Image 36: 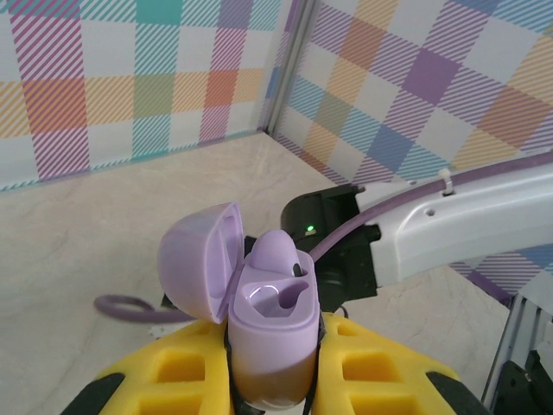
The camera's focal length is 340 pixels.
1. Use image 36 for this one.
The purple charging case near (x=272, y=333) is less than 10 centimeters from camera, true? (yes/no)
Yes.
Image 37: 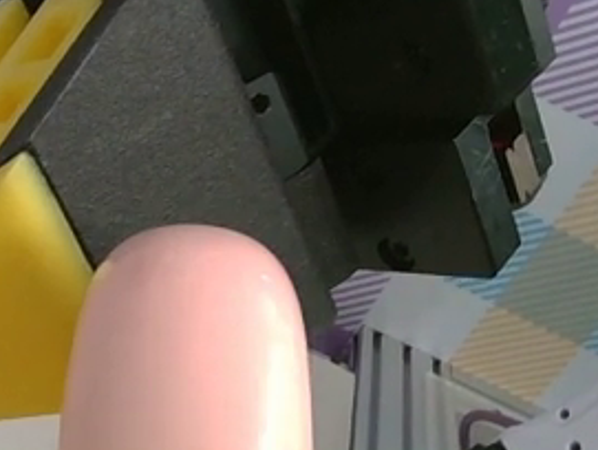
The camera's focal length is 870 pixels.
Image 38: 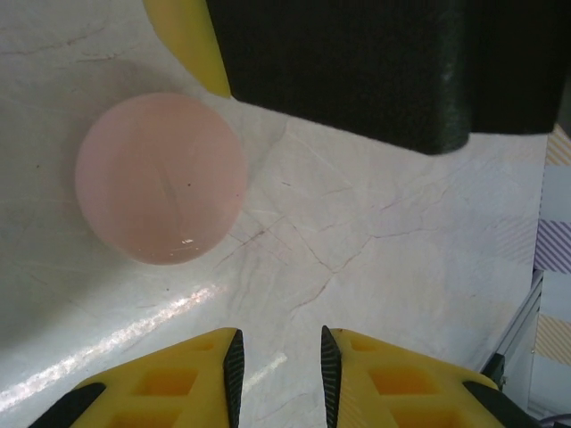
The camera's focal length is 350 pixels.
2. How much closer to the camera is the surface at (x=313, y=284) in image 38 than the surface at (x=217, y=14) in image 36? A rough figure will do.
49 centimeters.
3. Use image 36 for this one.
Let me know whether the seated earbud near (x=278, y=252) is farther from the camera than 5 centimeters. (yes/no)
Yes.
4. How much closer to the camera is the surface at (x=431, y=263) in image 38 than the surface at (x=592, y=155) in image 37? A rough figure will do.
45 centimeters.
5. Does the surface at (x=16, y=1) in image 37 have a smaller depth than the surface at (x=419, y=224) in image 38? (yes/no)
Yes.
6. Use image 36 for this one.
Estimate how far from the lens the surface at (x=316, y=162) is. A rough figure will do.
Approx. 96 centimeters.
